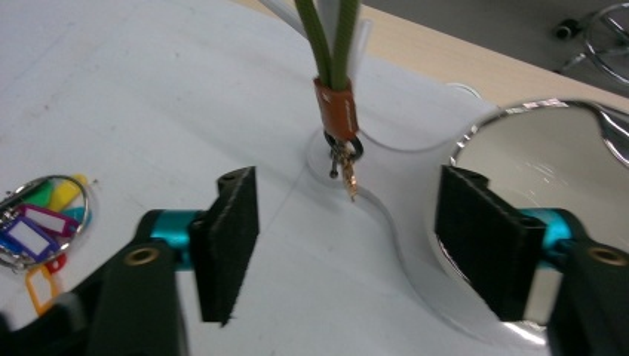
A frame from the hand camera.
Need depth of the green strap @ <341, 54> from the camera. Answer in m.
0.142 meters
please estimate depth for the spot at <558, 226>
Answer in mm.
76 millimeters
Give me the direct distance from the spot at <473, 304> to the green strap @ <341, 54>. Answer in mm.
195 millimeters
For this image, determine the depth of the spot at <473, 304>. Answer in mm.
226 millimeters
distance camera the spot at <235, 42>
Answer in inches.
13.7 inches
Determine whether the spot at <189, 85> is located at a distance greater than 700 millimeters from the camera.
No
